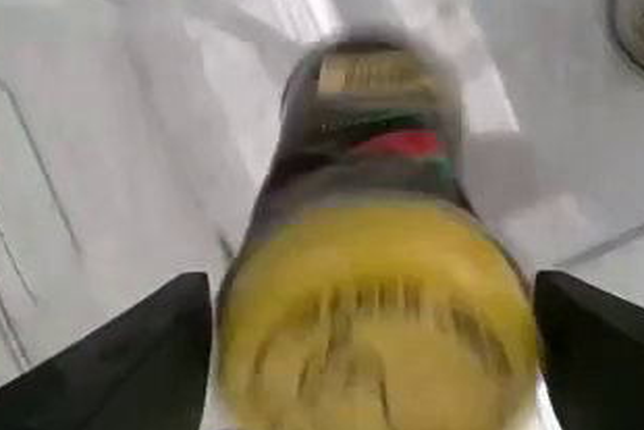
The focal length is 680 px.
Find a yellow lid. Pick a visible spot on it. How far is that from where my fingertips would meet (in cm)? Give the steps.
Where the fingertips would meet: at (378, 299), depth ≈ 10.9 cm
Yellow lid: at (379, 339), depth ≈ 8.6 cm
Forward = object depth − fingertip depth = 8.6 − 10.9 = -2.3 cm
Right of the fingertips ≈ -0.2 cm
Down from the fingertips ≈ 0.1 cm
Distance = √(forward² + right² + down²) = √((-2.3)² + (-0.2)² + 0.1²) = 2.3 cm
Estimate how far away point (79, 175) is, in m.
0.270
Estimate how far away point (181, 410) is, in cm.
8.9
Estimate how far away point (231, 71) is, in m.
0.253
